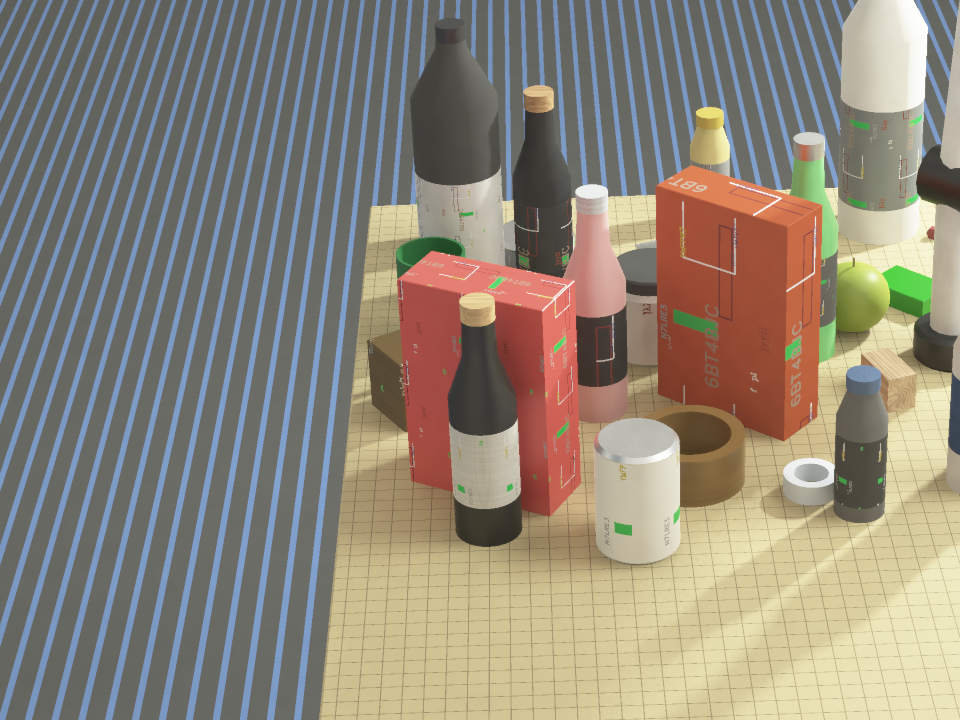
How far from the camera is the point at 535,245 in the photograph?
2.513 meters

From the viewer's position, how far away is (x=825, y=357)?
242.0cm

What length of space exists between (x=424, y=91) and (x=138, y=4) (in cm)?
321.4

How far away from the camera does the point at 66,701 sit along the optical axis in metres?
3.257

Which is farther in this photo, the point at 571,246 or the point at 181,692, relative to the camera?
the point at 181,692

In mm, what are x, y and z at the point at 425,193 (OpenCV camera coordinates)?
(-55, -169, 2474)

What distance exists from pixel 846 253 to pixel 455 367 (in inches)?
24.59

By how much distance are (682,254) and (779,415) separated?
0.176m

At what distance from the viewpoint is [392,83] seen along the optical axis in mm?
5047

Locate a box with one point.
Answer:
(524, 357)

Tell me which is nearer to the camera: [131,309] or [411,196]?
[131,309]

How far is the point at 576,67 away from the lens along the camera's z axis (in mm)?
5076

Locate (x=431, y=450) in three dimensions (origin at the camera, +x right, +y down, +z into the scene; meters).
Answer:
(-0.044, 0.083, 2.231)

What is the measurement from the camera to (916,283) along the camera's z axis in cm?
251.1

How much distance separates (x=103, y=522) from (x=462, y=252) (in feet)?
4.458

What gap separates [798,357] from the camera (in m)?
2.266

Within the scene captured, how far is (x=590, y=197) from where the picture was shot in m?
2.240
